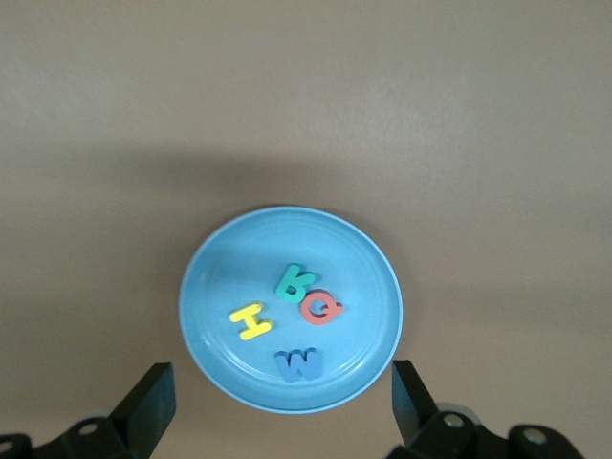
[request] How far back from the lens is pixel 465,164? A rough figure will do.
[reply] 0.32 meters
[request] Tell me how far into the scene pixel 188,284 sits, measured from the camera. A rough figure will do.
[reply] 0.32 meters
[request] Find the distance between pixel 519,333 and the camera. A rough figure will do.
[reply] 0.35 meters
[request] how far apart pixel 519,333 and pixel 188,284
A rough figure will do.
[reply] 0.31 meters
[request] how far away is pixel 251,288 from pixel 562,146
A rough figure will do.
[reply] 0.30 meters
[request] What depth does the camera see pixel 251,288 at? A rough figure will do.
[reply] 0.34 meters
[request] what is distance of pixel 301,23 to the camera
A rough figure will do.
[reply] 0.30 meters
